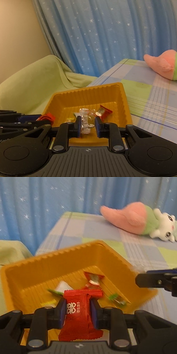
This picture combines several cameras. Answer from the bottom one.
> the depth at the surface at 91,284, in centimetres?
31.9
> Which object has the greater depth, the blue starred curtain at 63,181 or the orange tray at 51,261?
blue starred curtain
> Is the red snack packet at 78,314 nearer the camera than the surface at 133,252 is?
yes
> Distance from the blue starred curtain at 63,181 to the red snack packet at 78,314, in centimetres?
72.9
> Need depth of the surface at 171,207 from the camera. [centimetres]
73.1
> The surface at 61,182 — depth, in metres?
0.673
